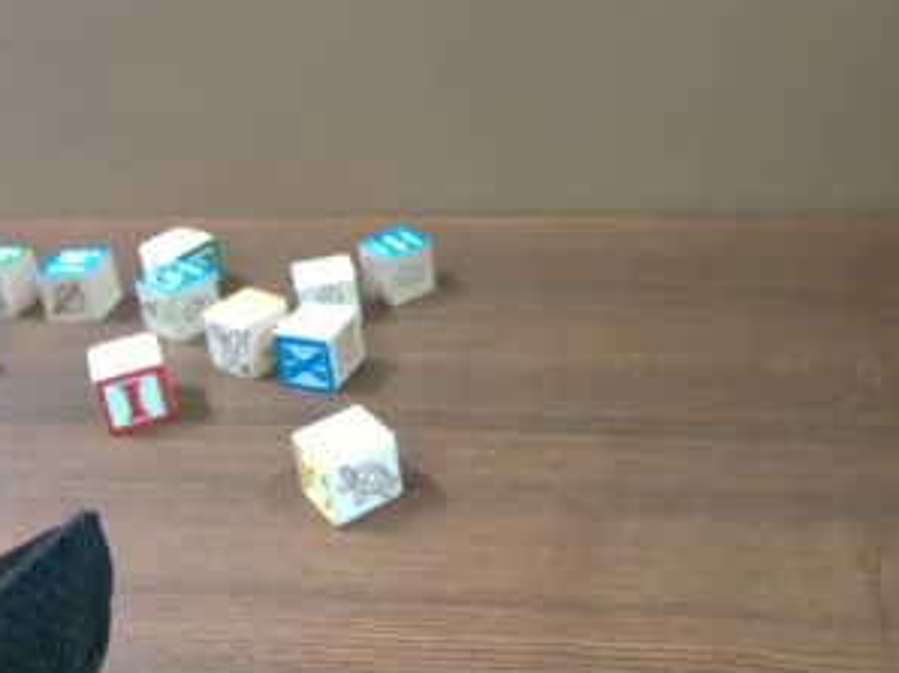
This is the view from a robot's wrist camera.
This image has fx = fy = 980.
Edge to edge, how wide is the cream cube @ (239, 324)?
Answer: 3.6cm
Where along the depth axis is the cream cube @ (239, 324), counting from the camera?
Answer: 46.6cm
